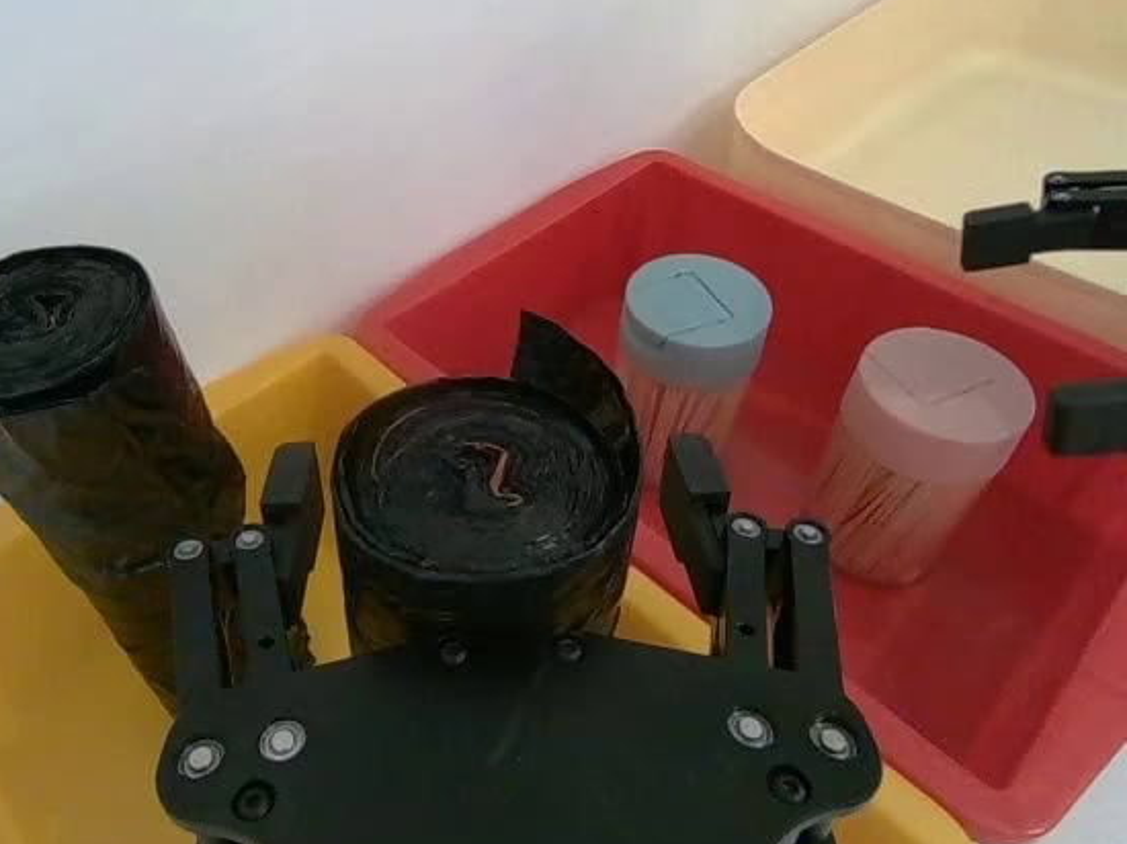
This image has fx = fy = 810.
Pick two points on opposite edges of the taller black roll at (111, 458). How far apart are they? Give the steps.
Actual span ≈ 4.3 cm
Endpoints: (31, 525), (199, 387)
Apparent span = √((199 − 31)² + (525 − 387)²) = 217 px
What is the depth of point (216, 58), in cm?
21.6
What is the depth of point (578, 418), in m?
0.152
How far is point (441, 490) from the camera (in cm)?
14.4
